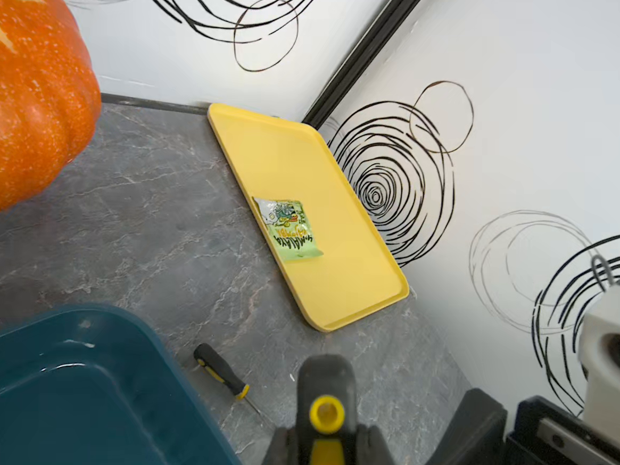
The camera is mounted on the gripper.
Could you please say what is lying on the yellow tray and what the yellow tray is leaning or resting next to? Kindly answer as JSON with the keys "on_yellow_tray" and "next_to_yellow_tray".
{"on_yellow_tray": "small green packet", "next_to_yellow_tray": "white wall with black swirl patterns"}
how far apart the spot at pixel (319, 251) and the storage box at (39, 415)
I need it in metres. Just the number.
0.365
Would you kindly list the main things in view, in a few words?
Orange pumpkin-like object, yellow tray, green packet, teal tray, black-and-yellow screwdriver
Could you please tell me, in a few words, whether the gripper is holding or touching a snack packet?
No, it is not.
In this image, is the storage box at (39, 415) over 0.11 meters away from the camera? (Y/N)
Y.
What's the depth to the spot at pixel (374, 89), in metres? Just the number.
0.728
